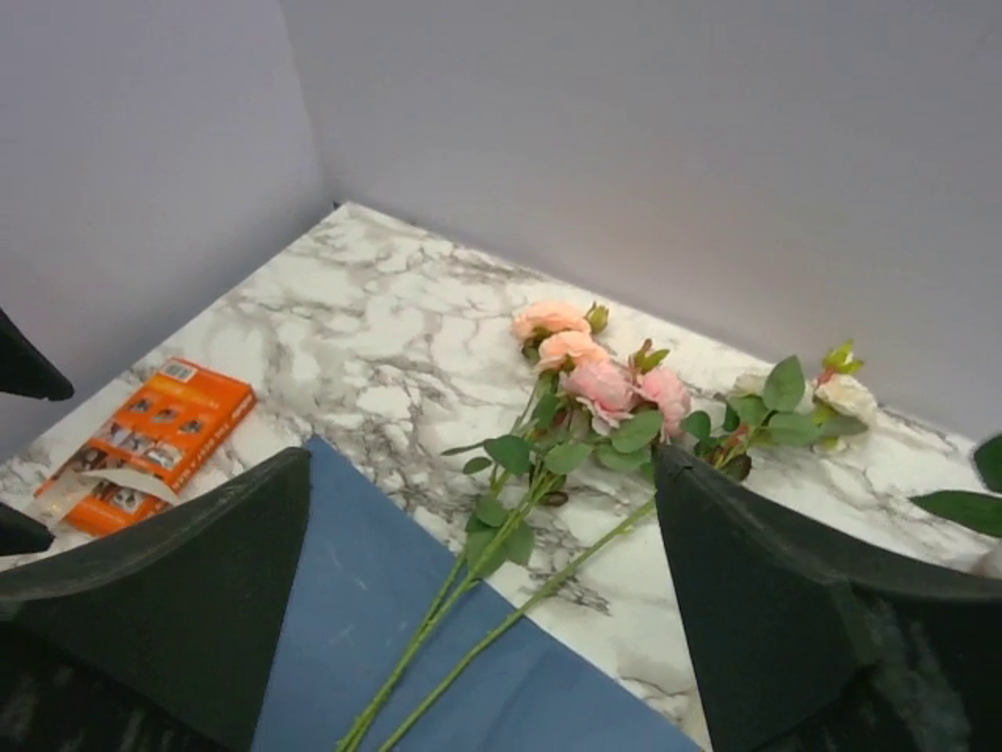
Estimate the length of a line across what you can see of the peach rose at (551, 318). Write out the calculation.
True size ≈ 7.2 cm
Endpoints: (514, 323), (584, 314)
Size in the image = sqrt((584 - 514)^2 + (323 - 314)^2) = 71 px
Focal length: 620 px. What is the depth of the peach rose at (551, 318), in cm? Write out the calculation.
Depth = focal length * true size / size in the image = 620 * 7.2 / 71 = 62.9 cm
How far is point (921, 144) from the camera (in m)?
0.448
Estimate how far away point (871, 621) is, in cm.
6.0
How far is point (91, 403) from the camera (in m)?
0.623
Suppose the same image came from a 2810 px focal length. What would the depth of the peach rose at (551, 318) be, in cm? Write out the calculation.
Depth = focal length * true size / size in the image = 2810 * 7.2 / 71 = 285.0 cm
